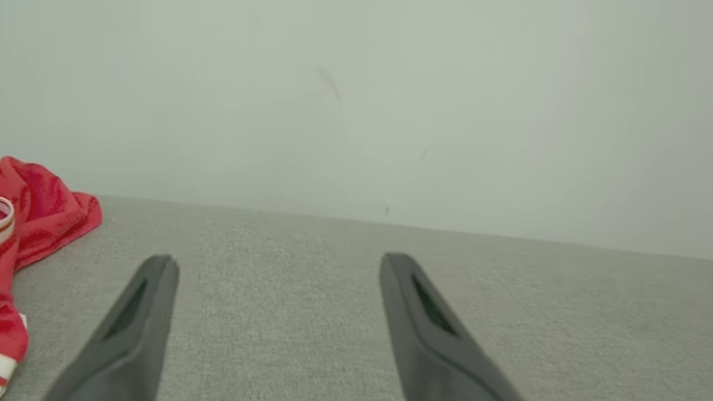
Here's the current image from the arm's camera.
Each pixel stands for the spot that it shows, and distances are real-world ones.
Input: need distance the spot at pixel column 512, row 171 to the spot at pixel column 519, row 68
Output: Close to 14.8 cm.
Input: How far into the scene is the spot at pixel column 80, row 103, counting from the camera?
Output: Roughly 60.3 cm.
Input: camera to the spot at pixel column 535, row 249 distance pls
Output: 49.8 cm.
